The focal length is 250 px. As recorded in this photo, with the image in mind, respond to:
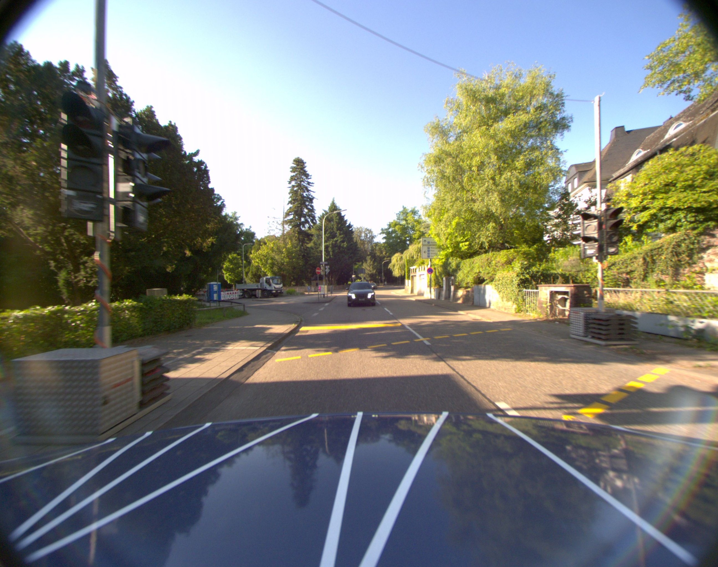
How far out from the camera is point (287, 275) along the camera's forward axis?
170ft

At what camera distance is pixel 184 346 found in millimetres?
6586

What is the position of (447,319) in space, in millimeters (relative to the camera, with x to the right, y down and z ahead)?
(3898, 1471, 11250)

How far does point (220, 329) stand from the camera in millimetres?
9137

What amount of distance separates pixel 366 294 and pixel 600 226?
12.3 meters

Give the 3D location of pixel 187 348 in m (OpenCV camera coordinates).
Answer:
(-4.36, 1.56, 6.37)

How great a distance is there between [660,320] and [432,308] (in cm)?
1024

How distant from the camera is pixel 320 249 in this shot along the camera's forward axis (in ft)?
159

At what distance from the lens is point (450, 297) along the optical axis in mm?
20253

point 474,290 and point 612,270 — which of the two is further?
point 474,290

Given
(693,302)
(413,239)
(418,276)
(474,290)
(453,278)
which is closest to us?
(693,302)

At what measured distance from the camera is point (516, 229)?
1792cm

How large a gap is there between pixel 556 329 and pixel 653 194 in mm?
8835

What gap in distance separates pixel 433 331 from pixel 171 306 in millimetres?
8242

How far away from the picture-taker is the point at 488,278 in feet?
46.0

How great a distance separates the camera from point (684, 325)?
19.1 feet

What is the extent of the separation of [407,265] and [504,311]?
21.3m

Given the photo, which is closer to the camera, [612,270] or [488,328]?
[488,328]

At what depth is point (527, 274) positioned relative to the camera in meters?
11.3

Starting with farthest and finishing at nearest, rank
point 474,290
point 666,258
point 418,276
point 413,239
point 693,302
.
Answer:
point 413,239
point 418,276
point 474,290
point 666,258
point 693,302

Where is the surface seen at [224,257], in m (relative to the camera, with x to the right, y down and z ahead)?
(-8.12, -1.76, 15.08)

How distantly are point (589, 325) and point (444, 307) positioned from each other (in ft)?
31.8

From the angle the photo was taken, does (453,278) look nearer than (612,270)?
No
